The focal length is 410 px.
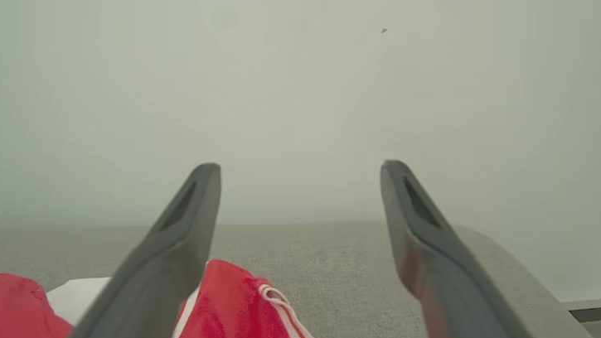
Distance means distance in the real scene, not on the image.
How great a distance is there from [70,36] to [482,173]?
59.0cm

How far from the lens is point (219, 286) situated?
293 mm

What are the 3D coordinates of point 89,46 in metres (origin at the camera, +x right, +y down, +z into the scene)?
(-0.255, -0.148, 0.494)

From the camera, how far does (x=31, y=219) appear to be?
570 millimetres

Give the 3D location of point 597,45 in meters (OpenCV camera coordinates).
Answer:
(0.421, -0.176, 0.552)

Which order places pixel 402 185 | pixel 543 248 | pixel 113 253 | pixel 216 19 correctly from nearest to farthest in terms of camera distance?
1. pixel 402 185
2. pixel 113 253
3. pixel 216 19
4. pixel 543 248

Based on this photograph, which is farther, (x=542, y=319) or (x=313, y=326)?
(x=542, y=319)

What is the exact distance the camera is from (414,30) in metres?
0.52

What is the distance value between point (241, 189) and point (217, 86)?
0.488 feet

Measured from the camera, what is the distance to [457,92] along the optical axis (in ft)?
1.83

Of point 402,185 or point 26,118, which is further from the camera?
point 26,118

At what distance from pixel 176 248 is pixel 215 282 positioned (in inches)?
8.72

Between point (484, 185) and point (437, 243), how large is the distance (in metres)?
0.59

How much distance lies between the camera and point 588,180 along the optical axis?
2.071 ft

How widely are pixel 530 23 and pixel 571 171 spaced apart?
25.1 cm

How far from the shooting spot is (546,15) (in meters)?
0.53

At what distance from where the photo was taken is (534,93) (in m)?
0.57

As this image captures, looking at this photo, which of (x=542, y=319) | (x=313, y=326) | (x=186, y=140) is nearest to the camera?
(x=313, y=326)

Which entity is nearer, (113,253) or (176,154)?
(113,253)

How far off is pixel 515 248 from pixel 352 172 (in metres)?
0.32

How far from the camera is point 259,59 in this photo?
519 millimetres

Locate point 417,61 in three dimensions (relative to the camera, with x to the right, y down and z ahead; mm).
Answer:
(156, -145, 539)

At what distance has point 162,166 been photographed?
560 mm
